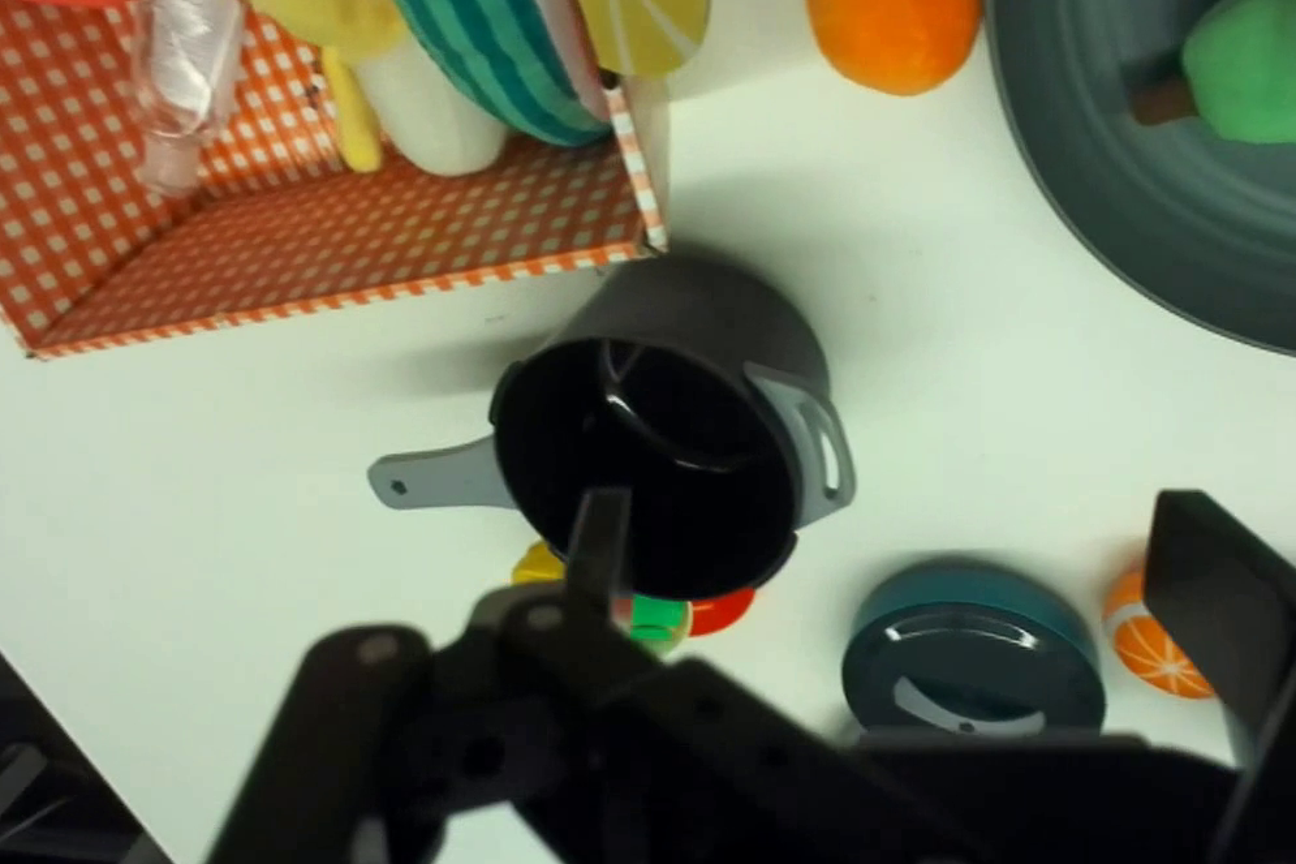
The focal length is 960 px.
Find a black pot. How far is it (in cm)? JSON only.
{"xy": [654, 455], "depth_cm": 41.9}
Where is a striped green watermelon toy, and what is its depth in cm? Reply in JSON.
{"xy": [486, 29], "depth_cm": 25.8}
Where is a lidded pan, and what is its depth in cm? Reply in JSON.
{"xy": [973, 654], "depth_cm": 41.1}
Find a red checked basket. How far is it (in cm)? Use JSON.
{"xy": [353, 235], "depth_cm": 33.5}
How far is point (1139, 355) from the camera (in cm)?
35.5
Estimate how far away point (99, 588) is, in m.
0.61
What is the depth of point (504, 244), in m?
0.29
